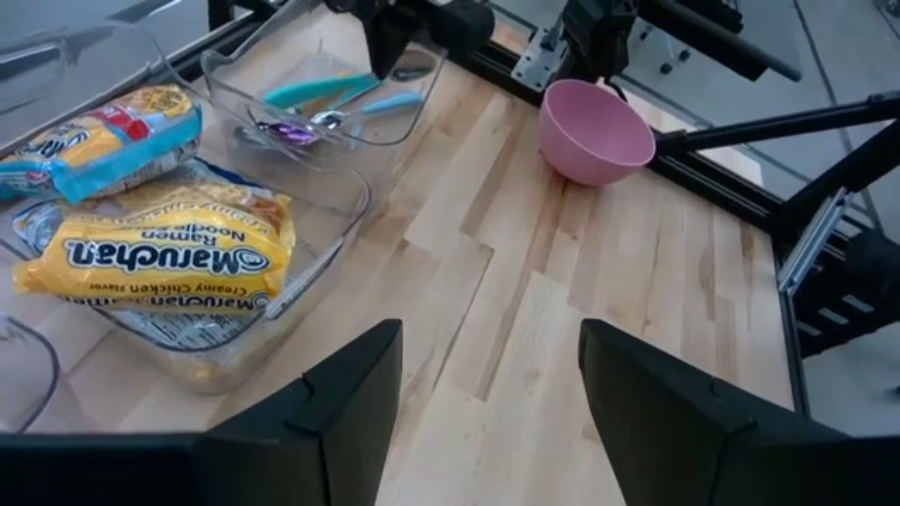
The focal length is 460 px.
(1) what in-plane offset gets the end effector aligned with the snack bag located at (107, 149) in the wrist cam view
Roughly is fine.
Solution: Left 22 centimetres, then up 2 centimetres.
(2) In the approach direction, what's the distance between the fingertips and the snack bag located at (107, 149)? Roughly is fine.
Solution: 18 centimetres.
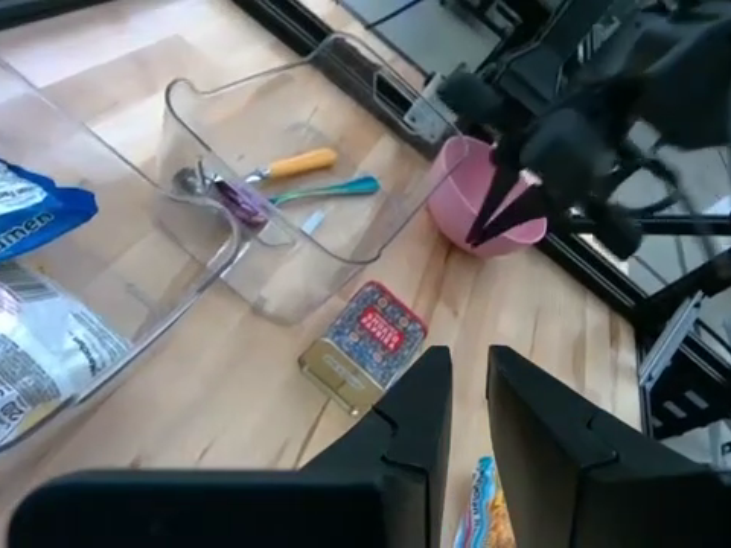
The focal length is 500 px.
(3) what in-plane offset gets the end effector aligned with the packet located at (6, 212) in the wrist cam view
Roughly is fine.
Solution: Left 22 centimetres, then up 0 centimetres.
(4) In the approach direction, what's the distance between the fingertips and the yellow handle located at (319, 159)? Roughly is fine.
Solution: 41 centimetres.
